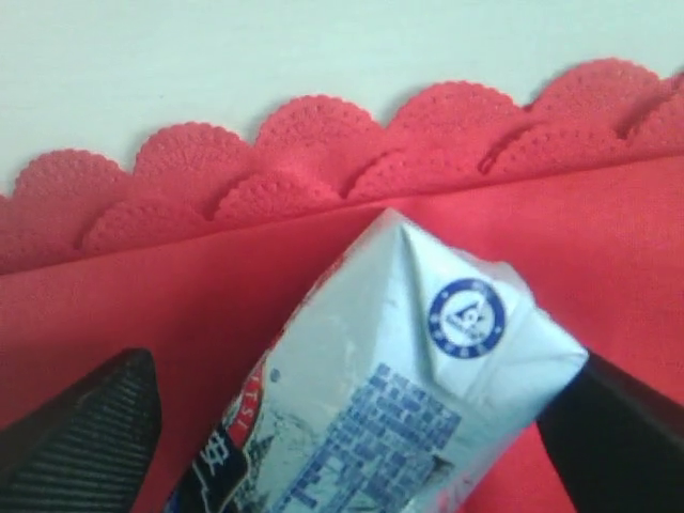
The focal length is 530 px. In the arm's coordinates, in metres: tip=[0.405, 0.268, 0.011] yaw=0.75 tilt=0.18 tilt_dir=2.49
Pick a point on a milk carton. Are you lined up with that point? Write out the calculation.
Milk carton: at (397, 395)
Going straight down, the gripper lands at: (346, 383)
Offset right in the picture ≈ 0.009 m
Offset up in the picture ≈ 0.010 m (measured in the arm's xy plane; from this camera angle, the point appears below the landing spot)
Picture right, in the arm's axes = (cos(yaw), sin(yaw)) = (cos(0.75), sin(0.75)) = (0.732, 0.682)
Picture up, in the arm's axes = (-sin(yaw), cos(yaw)) = (-0.682, 0.732)
Move = offset right × picture right + offset up × picture up = 0.009 × (0.732, 0.682) + 0.010 × (-0.682, 0.732) = (0.000, 0.013) m
New position = tip + move = (0.405, 0.268) + (0.000, 0.013) = (0.405, 0.281) m
Length of the move = √(0.000² + 0.013²) = 0.013 m
Lined up (within 0.02 m)? 0.013 < 0.02, so yes
